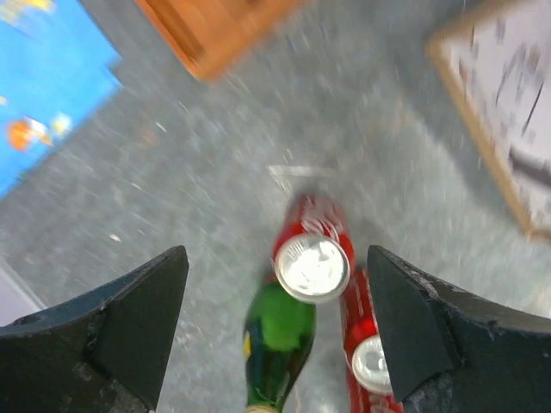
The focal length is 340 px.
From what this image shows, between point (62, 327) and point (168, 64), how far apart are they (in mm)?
326

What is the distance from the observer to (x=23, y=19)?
33.6cm

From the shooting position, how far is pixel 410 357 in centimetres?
9.9

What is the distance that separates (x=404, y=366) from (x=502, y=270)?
0.311 m

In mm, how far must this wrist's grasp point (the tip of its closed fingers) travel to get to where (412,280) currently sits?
65

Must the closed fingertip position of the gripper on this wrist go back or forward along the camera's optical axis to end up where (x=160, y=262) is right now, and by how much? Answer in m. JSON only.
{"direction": "back", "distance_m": 0.031}

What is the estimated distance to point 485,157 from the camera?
1.052ft

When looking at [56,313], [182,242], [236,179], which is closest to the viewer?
[56,313]

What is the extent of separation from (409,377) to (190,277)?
0.329 meters

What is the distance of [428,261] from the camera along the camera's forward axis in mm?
354

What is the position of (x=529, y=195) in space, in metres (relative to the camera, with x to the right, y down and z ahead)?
(0.240, -0.010, 0.322)

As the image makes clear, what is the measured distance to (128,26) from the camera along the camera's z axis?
0.332 m

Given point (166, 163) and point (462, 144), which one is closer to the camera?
point (462, 144)

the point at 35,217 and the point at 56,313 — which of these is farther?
the point at 35,217

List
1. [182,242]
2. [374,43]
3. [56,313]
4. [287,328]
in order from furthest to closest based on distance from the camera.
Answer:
[182,242] > [374,43] > [287,328] > [56,313]

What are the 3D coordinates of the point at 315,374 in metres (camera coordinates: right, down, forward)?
(0.042, 0.205, 0.406)

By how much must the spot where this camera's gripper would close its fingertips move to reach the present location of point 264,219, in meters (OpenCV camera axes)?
(-0.015, -0.004, 0.216)

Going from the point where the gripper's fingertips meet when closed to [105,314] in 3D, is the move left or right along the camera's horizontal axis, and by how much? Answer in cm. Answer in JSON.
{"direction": "left", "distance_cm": 3.9}

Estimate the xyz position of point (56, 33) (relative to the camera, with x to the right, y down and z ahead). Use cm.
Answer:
(-22.7, -17.5, 33.7)

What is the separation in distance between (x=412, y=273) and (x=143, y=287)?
83 mm

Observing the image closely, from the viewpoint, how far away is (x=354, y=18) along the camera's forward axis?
1.005 ft

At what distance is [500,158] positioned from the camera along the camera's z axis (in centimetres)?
31.7

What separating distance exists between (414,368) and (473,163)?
11.32 inches

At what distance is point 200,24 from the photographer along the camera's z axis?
320 mm

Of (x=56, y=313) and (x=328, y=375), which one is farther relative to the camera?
(x=328, y=375)

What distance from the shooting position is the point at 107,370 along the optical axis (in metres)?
0.080

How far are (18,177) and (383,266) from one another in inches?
17.11
